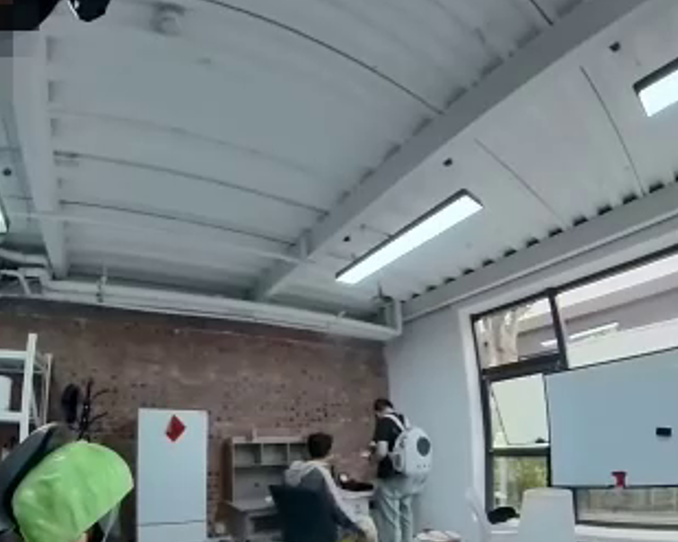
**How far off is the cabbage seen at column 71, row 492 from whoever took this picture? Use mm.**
139 mm.

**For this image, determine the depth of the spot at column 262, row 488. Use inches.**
102.3 in.

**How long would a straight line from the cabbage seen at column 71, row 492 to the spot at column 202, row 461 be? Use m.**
2.311 m.

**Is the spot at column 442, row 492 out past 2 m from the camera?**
Yep.

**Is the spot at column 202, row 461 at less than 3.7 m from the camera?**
Yep.

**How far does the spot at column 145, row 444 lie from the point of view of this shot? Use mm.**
1762 mm.

